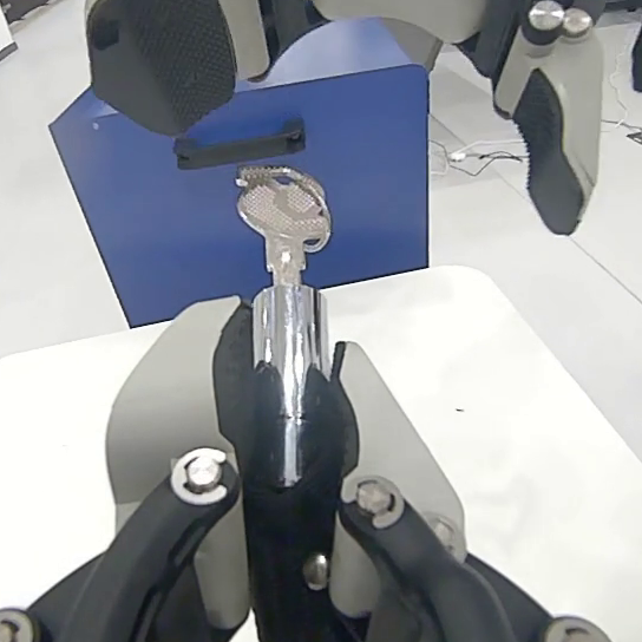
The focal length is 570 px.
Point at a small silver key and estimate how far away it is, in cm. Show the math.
Location: (282, 204)
Opposite edges: (257, 232), (325, 197)
Span in the image = √((325 − 257)² + (232 − 197)²) = 76 px
Physical span ≈ 2.1 cm
Distance = focal length × physical span ÷ span in the image = 570 × 2.1 ÷ 76 = 15.8 cm
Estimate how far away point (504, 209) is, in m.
1.99
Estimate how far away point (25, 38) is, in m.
6.08
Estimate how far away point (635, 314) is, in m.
1.48
